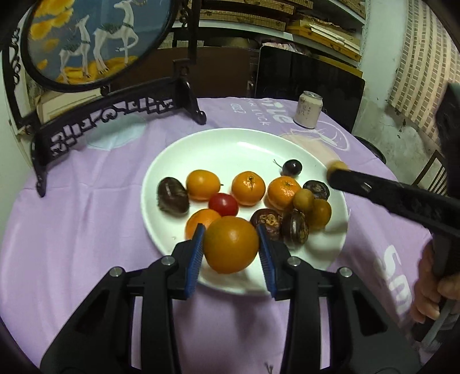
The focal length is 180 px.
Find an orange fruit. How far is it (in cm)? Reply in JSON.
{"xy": [231, 244], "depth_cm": 9.8}
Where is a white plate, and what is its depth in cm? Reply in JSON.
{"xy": [161, 173], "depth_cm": 21.0}
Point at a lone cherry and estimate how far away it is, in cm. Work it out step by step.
Pixel: (292, 168)
Edges: (281, 167), (302, 168)
Size in pixels = √((302 - 281)² + (168 - 167)²) = 21 px
Actual size ≈ 3.1 cm
Depth = focal length · actual size / size in pixels = 180 · 3.1 / 21 = 26.6 cm
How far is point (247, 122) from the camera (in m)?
0.391
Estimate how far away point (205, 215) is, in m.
0.157
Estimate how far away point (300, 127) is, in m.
0.413
